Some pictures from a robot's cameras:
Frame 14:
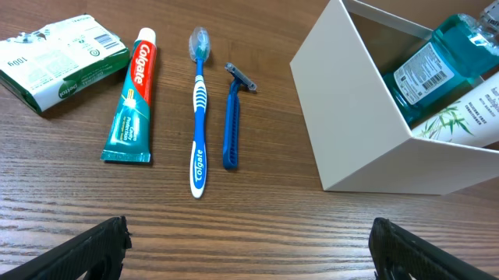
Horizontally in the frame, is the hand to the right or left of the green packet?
right
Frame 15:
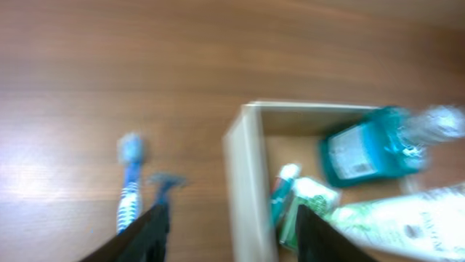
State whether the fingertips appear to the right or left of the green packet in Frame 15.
left
